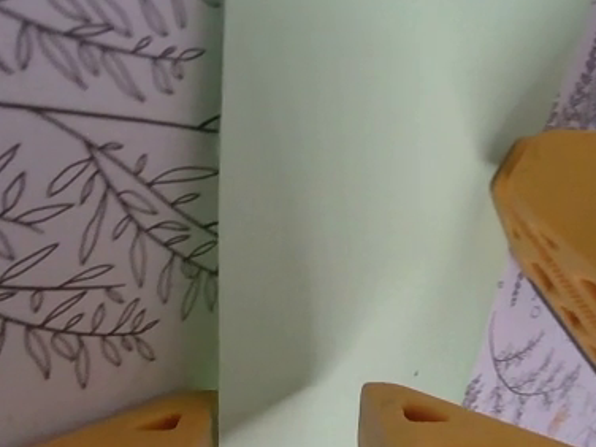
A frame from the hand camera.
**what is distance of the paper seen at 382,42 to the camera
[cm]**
9.1 cm

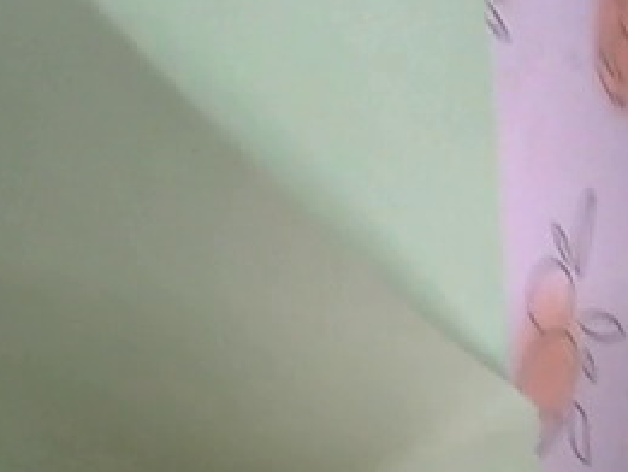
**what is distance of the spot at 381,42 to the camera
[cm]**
9.2 cm

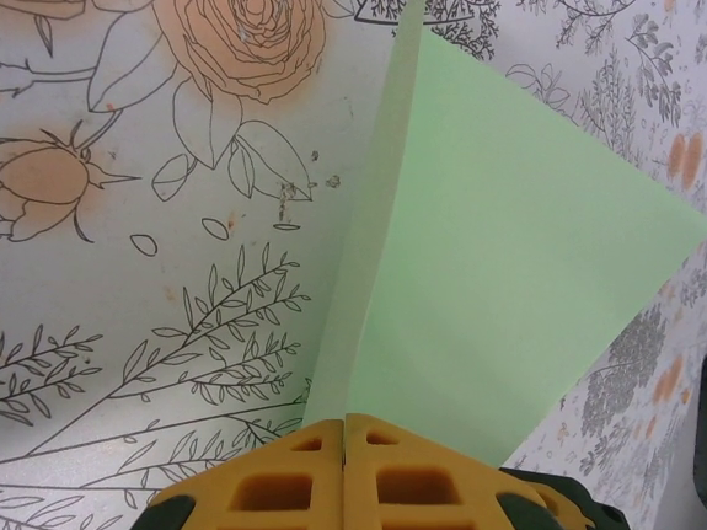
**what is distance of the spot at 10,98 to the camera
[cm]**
7.4 cm

